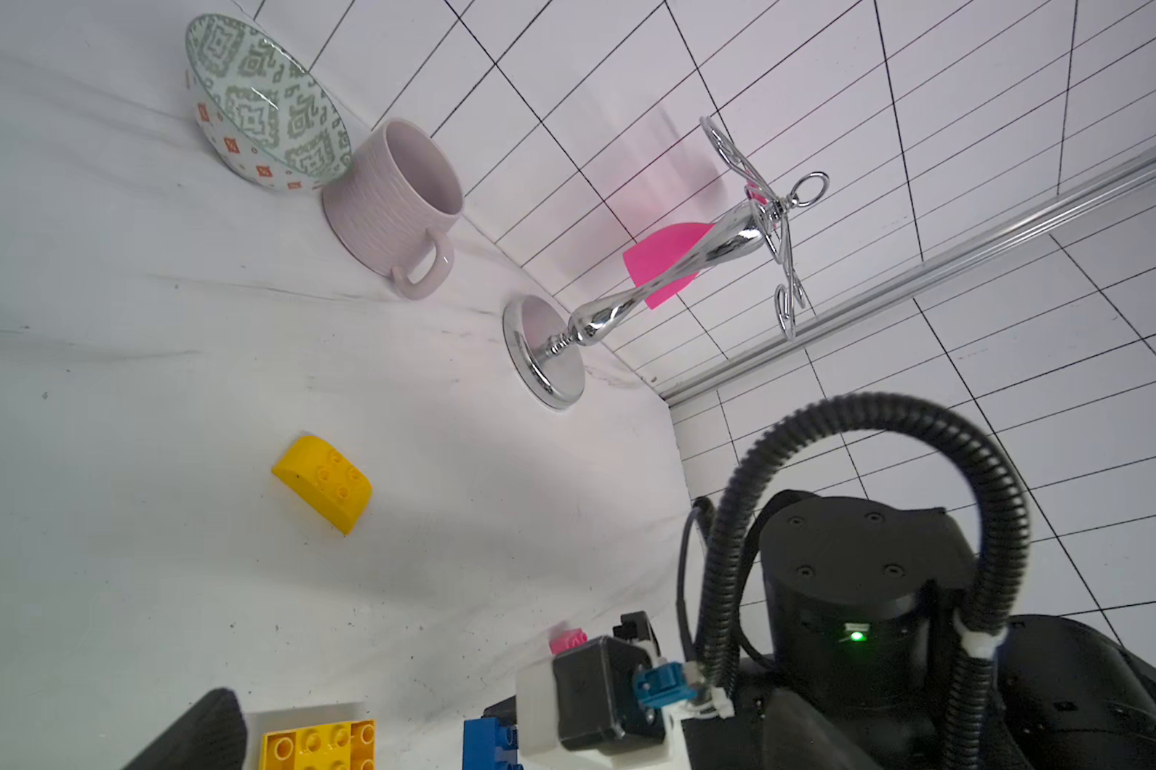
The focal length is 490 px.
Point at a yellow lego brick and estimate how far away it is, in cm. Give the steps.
Position in the image: (320, 476)
Edges: (290, 449), (362, 512)
Size in the image = sqrt((362 - 290)^2 + (512 - 449)^2) = 96 px
True size: about 6.1 cm
Depth = focal length * true size / size in the image = 490 * 6.1 / 96 = 31.1 cm
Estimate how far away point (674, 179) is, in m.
0.64
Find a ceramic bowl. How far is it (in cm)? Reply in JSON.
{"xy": [267, 116], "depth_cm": 38.7}
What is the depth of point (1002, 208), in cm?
71.1
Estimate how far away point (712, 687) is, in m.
0.17
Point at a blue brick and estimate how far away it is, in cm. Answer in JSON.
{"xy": [491, 739], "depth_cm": 25.9}
